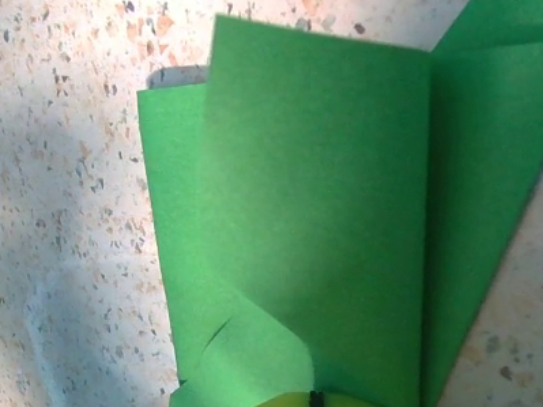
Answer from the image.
- distance point (428, 61) and point (457, 181)
I need it in inches. Use a full sentence.
- The estimated distance from point (457, 181) to point (428, 61) is 0.6 in.
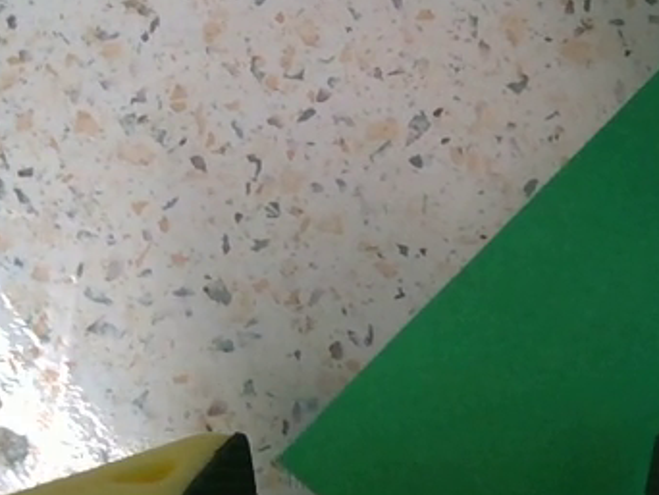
- distance point (239, 378) and point (178, 449)
I need it in inches. Use a full sentence.
- The estimated distance from point (178, 449) to point (239, 378) is 1.3 in.
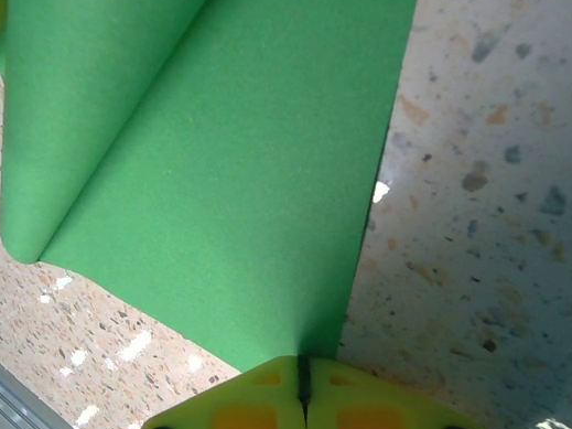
- distance point (200, 287) and point (44, 259)
I need it in inches. Use a full sentence.
- The estimated distance from point (44, 259) to point (200, 287) is 2.7 in.
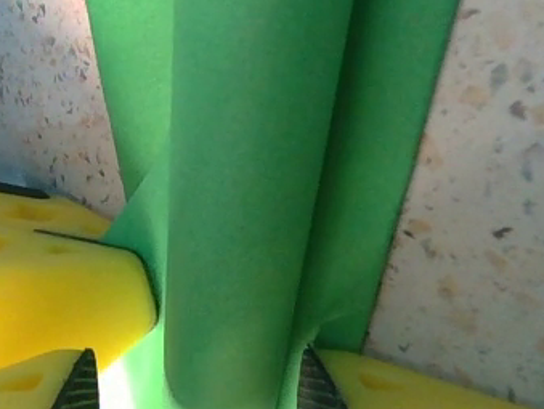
- distance point (485, 292) and point (411, 146)
I need it in inches. Use a full sentence.
- The estimated distance from point (411, 146) to point (485, 292) is 0.7 in.
